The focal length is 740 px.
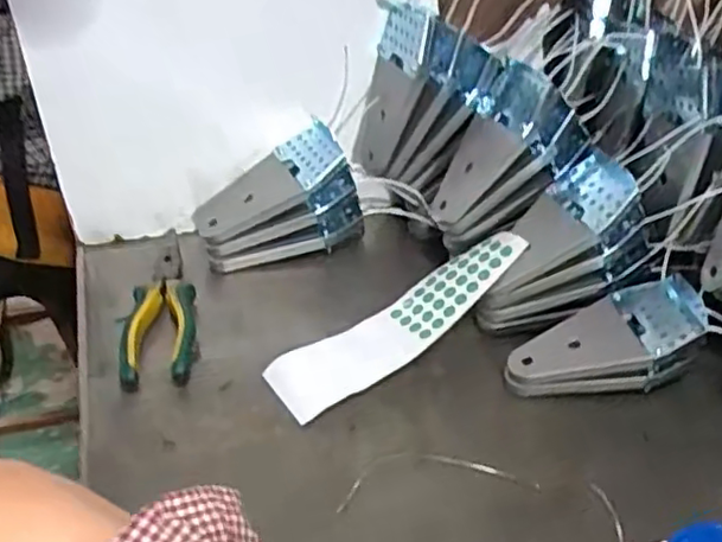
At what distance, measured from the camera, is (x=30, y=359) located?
5.422ft

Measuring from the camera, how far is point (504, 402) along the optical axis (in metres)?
0.54

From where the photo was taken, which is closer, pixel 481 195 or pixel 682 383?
pixel 682 383

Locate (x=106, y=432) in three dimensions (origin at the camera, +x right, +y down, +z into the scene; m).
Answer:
(-0.173, 0.110, 0.506)

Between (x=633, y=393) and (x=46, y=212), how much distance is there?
86.3 centimetres

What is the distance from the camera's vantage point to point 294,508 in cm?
46.2

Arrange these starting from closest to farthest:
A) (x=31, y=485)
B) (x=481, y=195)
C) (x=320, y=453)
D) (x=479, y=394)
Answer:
(x=31, y=485)
(x=320, y=453)
(x=479, y=394)
(x=481, y=195)

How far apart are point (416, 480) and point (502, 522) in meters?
0.06

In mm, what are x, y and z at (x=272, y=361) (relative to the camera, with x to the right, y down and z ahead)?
(-66, 68, 554)

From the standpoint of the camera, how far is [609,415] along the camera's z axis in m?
0.52

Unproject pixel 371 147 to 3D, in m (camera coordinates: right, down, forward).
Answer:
(0.010, -0.104, 0.647)

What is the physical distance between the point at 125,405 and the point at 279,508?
140 millimetres

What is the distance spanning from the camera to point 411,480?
0.47 metres

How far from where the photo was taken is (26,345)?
1668 mm

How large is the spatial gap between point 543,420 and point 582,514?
8.5 cm

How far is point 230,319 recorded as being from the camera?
23.90 inches

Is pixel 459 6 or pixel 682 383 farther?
pixel 459 6

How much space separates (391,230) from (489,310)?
0.15m

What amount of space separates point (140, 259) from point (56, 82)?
0.505ft

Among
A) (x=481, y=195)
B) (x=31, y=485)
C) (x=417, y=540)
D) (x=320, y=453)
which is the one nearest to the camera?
(x=31, y=485)

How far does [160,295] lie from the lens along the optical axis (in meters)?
0.60

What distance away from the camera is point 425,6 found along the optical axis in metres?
0.62

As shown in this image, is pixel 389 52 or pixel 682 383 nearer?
pixel 682 383
